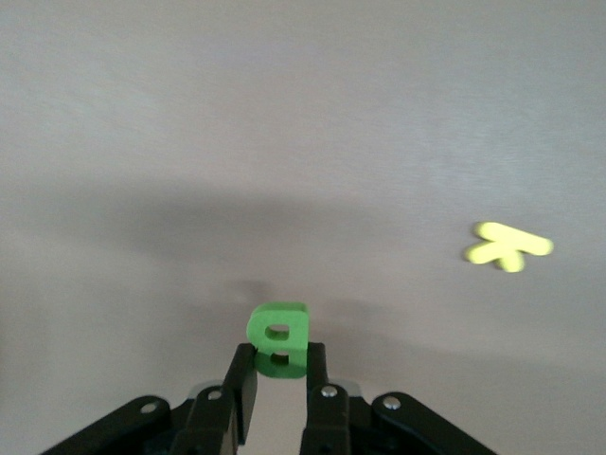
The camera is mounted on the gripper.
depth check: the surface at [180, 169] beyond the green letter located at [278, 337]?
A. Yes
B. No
A
